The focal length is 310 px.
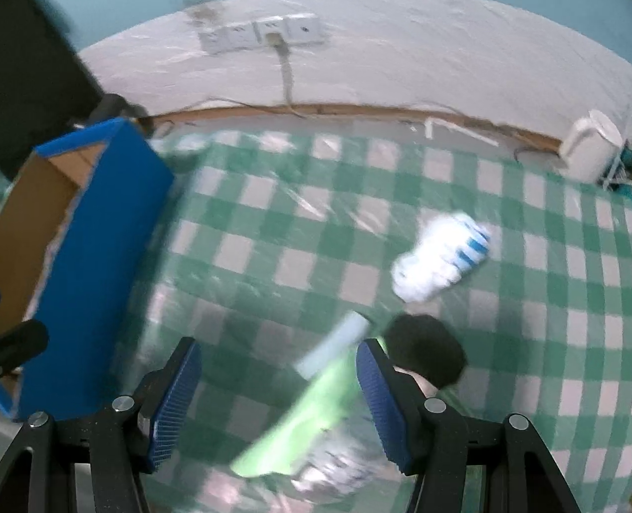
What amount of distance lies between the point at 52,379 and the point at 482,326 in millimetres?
379

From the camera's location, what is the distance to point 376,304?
264mm

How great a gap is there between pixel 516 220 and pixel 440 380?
193 mm

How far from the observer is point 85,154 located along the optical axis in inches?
11.85

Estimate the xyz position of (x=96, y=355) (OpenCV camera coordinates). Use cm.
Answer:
(-21.0, 9.5, 23.0)

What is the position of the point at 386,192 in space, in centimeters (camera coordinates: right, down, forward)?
(7.1, -6.3, 29.8)

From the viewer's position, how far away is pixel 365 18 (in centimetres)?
57.1

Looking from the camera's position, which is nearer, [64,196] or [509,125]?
[64,196]

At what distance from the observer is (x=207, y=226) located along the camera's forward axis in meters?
0.292

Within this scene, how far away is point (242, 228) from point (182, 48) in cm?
77.6

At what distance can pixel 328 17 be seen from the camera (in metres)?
0.583

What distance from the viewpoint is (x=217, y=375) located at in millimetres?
240

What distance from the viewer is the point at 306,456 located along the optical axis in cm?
18.2

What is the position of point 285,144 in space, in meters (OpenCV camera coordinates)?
(-0.032, -0.123, 0.322)

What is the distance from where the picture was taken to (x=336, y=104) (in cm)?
84.8

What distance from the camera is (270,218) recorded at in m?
0.299

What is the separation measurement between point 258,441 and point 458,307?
20.6cm

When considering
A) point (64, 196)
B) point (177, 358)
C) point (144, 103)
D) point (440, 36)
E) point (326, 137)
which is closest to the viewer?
point (177, 358)

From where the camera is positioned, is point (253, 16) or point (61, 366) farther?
point (253, 16)

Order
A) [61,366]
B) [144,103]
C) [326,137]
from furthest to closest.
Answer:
1. [144,103]
2. [326,137]
3. [61,366]

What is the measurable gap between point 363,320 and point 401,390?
16.1 centimetres

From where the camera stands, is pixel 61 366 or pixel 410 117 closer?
pixel 61 366

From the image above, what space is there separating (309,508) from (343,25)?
2.866ft
